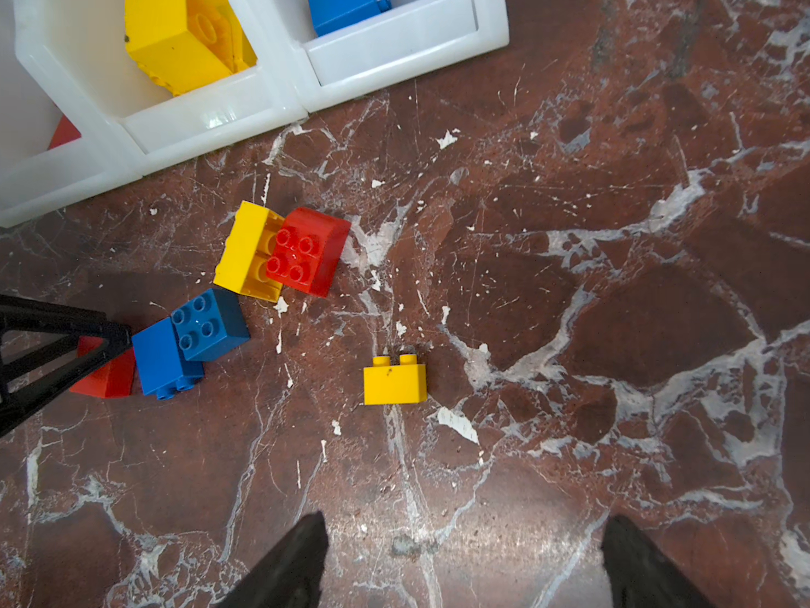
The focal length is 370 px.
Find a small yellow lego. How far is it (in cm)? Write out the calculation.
Pixel: (394, 380)
Edge pixels: (363, 380), (425, 377)
Apparent span = √((425 - 363)² + (380 - 377)²) = 62 px
Actual span ≈ 3.5 cm
Distance = focal length · actual span / apparent span = 370 · 3.5 / 62 = 20.9 cm
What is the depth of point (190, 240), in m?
0.257
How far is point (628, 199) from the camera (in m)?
0.201
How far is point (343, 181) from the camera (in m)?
0.237
